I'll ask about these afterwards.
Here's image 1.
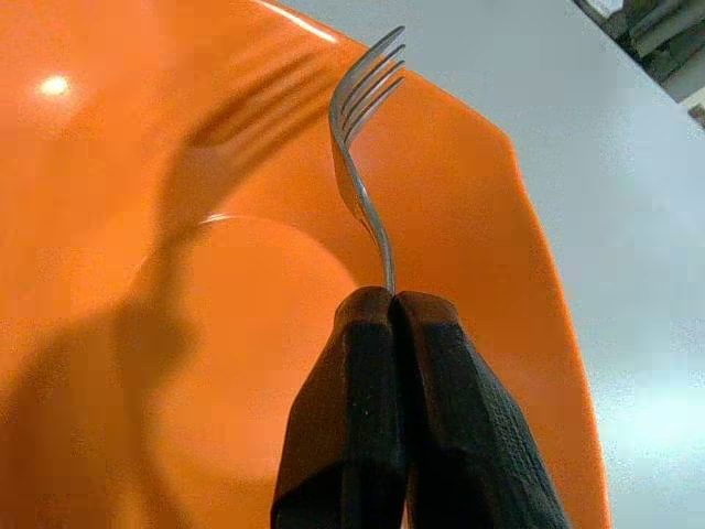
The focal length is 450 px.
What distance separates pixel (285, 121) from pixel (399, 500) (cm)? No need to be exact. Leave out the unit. 14
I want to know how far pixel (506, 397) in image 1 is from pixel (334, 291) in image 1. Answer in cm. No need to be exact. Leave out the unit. 11
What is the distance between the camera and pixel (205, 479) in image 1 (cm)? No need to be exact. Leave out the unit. 13
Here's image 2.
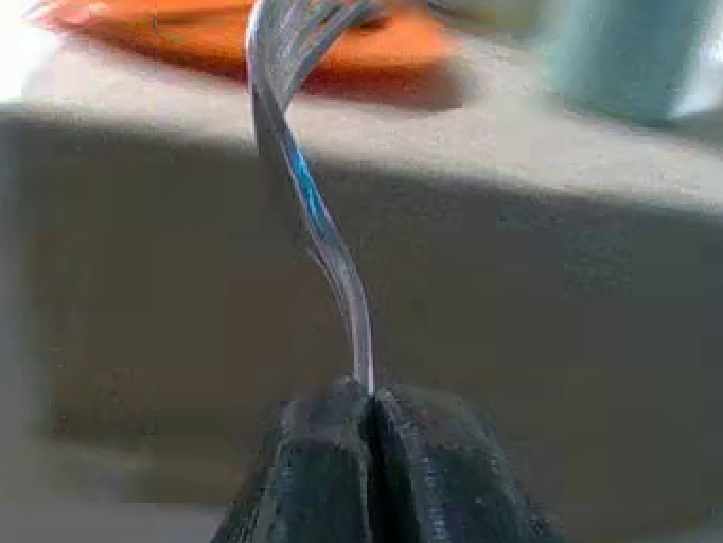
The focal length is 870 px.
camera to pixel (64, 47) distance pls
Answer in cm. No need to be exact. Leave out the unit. 34
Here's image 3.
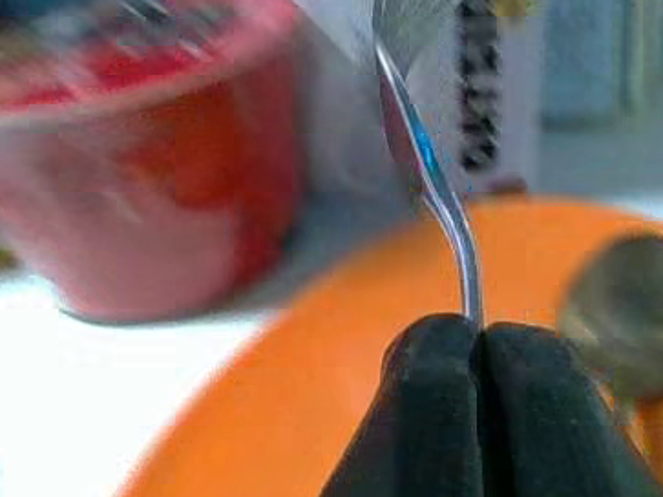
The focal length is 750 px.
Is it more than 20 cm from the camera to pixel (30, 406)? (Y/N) Y
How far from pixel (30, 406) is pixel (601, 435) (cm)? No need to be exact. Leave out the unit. 21
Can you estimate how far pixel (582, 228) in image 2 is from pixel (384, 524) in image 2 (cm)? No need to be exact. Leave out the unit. 27
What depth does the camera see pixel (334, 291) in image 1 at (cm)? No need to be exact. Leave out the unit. 17
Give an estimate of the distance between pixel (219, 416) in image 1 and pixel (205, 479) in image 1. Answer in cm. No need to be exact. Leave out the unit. 2
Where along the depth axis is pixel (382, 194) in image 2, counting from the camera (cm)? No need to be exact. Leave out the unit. 31
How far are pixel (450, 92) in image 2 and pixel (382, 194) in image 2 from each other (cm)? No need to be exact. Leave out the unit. 10
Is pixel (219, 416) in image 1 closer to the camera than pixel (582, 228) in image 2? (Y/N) Y
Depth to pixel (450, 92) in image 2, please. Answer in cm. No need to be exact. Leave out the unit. 39
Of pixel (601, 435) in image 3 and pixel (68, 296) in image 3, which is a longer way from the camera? pixel (68, 296) in image 3
